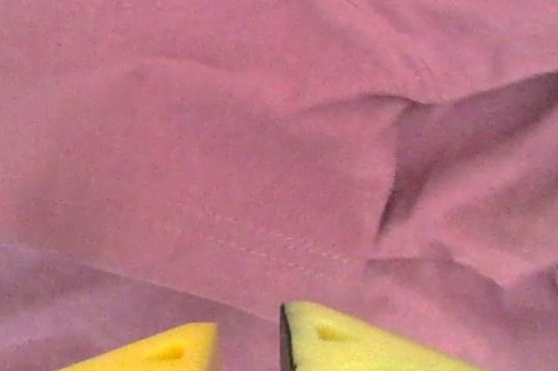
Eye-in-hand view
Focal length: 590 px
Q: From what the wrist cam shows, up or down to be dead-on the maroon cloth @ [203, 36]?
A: up
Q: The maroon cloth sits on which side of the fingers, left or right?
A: left
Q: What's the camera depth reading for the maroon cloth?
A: 183 mm
